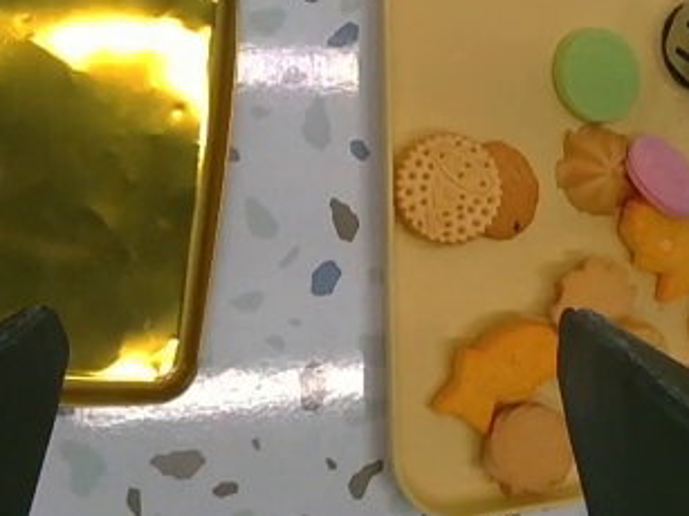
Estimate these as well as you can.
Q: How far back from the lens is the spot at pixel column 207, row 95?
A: 346mm
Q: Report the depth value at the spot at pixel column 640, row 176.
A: 396mm
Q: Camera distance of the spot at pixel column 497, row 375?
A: 383mm
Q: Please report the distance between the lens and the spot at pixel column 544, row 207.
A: 404mm
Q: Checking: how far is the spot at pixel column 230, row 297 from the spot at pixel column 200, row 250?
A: 24mm
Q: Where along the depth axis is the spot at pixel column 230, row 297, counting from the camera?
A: 358mm
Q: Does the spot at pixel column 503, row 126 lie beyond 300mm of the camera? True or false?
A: true
